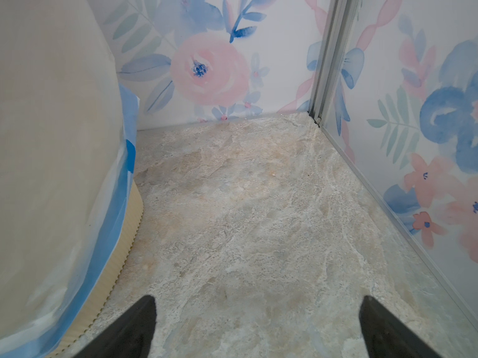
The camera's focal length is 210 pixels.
<question>What left-right shift would put the TCP in line with the cream bag-lined bin near (39, 162)? Give it in metres. Reply in plain English.</question>
<answer>0.128 m to the left, more or less.</answer>
<question>For the hand to aim right at the cream bag-lined bin near (39, 162), up or down according to its camera? Reply in plain English.</question>
<answer>Up, toward the cream bag-lined bin near (39, 162).</answer>
<question>How far must the end effector move forward until its tips are level with the cream bag-lined bin near (39, 162)? Give it in metres. Reply in plain English.</question>
<answer>About 0.050 m.</answer>
